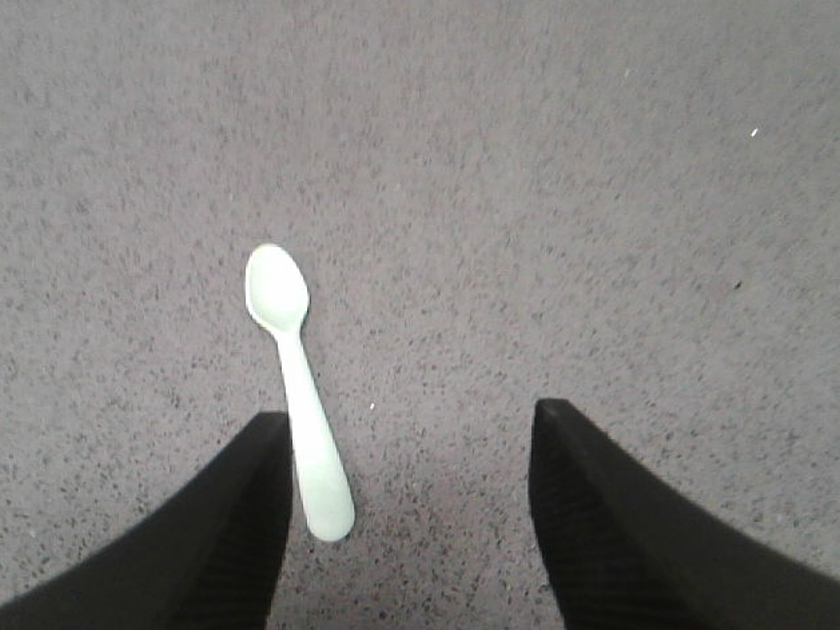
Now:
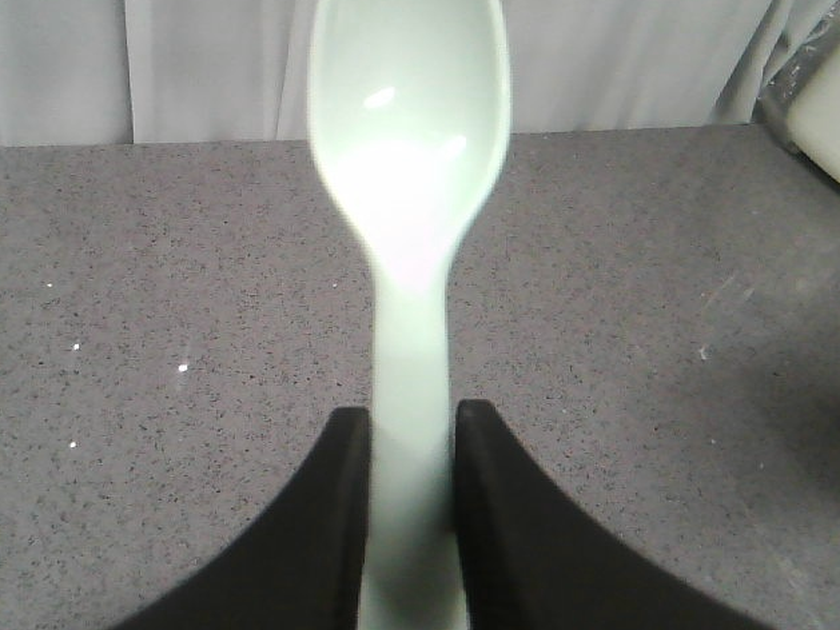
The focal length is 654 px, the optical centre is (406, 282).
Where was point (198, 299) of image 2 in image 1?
[361, 70]
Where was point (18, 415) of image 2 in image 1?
[178, 161]
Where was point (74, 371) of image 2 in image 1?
[234, 126]
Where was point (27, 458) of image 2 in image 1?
[187, 201]
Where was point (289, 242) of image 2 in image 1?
[461, 21]
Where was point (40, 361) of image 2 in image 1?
[201, 112]
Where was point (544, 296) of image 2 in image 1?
[766, 104]
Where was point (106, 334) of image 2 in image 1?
[266, 94]
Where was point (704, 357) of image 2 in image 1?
out of view
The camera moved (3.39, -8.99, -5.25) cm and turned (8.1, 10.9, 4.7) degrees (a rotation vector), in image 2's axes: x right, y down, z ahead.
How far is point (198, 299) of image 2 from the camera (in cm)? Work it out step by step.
Same point in image 1: (361, 70)
Lens distortion: small
Corrected for the turn = (361, 70) rotated by (-8.1, -10.9, -4.7) degrees = (223, 173)
Disparity in y = 173 − 299 = -126 px
Pixels from centre = 173 − 282 = -109 px
Depth = (focal length × move down − pixels from centre × move ahead) ÷ disparity = (654 × (-8.99) − (-109) × (-5.25)) ÷ (-126) = (-5879.46 − 572.25) ÷ (-126) = -6451.71 ÷ (-126) = 51.2 cm
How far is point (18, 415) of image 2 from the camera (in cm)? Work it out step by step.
Same point in image 1: (178, 161)
Lens distortion: small
Corrected for the turn = (178, 161) rotated by (-8.1, -10.9, -4.7) degrees = (25, 274)
Disparity in y = 274 − 415 = -141 px
Pixels from centre = 274 − 282 = -8 px
Depth = (focal length × move down − pixels from centre × move ahead) ÷ disparity = (654 × (-8.99) − (-8) × (-5.25)) ÷ (-141) = (-5879.46 − 42) ÷ (-141) = -5921.46 ÷ (-141) = 42.0 cm
